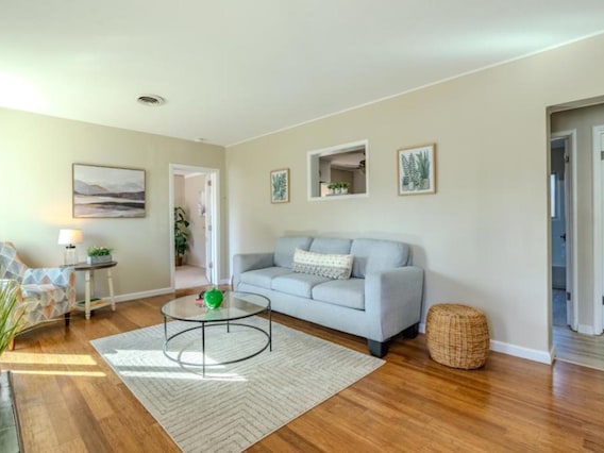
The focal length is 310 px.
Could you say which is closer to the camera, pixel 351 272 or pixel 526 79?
pixel 526 79

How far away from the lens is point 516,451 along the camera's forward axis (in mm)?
1571

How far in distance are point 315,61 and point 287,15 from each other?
63 centimetres

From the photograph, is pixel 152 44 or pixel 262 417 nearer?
pixel 262 417

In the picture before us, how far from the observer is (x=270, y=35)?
2180mm

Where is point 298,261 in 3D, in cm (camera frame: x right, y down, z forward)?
(-5, 40, 368)

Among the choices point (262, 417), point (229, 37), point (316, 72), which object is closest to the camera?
point (262, 417)

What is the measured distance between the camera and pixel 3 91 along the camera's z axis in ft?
9.75

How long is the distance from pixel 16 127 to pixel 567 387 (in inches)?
222

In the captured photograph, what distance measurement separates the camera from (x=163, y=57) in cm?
243

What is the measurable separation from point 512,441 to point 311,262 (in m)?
2.24

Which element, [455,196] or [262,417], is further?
[455,196]

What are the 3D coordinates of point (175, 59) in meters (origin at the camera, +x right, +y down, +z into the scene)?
(-1.00, -1.33, 2.45)

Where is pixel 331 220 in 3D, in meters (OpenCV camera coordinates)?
(0.36, -0.07, 3.95)

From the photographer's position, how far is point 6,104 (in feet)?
10.9

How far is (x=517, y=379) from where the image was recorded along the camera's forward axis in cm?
227

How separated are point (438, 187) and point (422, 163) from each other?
288 mm

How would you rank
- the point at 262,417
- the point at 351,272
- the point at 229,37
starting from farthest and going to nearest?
1. the point at 351,272
2. the point at 229,37
3. the point at 262,417

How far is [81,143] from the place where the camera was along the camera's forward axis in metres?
3.93

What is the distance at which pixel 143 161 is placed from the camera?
176 inches

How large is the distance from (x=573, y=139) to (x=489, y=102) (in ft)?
3.55

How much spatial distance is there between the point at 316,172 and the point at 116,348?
3.01m

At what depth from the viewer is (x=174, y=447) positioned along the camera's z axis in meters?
1.55
